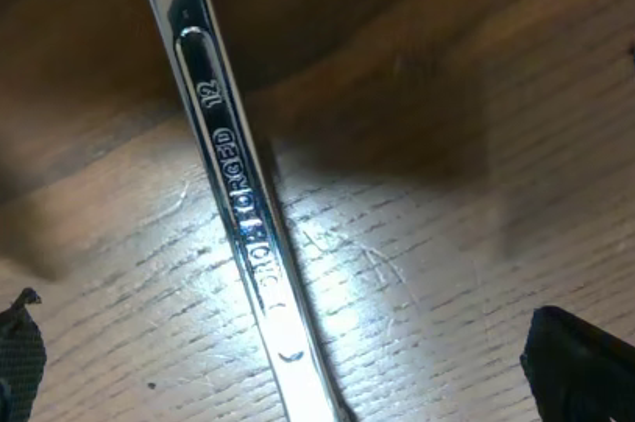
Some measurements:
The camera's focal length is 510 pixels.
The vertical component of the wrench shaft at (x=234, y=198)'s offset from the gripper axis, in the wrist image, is 24 mm up.
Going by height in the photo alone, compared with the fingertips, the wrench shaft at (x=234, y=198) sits higher.
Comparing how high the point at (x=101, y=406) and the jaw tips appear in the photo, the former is lower.
